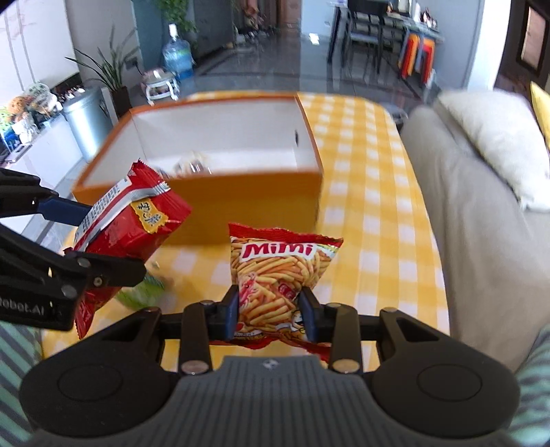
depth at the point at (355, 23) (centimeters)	202
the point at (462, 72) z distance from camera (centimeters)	143
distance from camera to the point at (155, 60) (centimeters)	194
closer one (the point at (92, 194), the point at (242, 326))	point at (242, 326)
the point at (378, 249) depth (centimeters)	32
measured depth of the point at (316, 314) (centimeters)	10
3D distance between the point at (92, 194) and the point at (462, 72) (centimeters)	258
